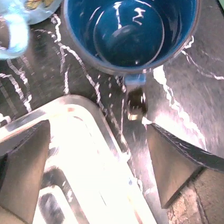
Please say distance from gripper finger tip until the blue mug near (130, 19). Measure in cm. Return JSON. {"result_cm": 11.6}
Lateral shift needed to align the end effector with the butterfly mug near (11, 3), in cm? Return JSON. Count left as positive. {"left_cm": 7.3}
Approach-axis distance from fingertips to the butterfly mug near (11, 3), please. Measure in cm. Return JSON. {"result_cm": 8.6}
